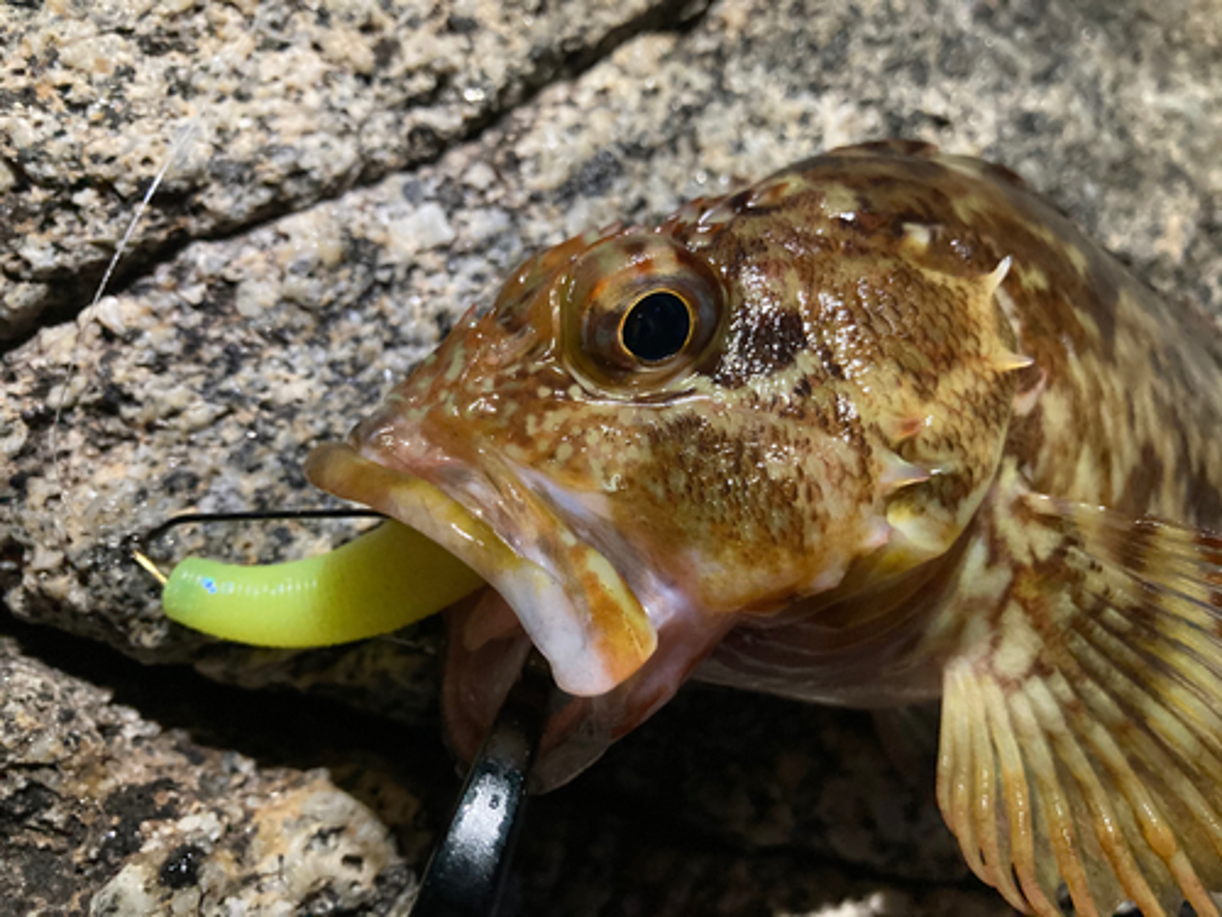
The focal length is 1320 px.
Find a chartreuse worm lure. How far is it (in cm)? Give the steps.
Location: (318, 590)
Endpoints: (164, 607), (482, 580)
Apparent size = √((482 − 164)² + (607 − 580)²) = 319 px
Actual size ≈ 3.2 cm
Distance from the camera = focal length × actual size ÷ apparent size = 1320 × 3.2 ÷ 319 = 13.2 cm
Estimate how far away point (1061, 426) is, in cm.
13.5
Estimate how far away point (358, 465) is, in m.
0.119
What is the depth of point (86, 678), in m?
0.149
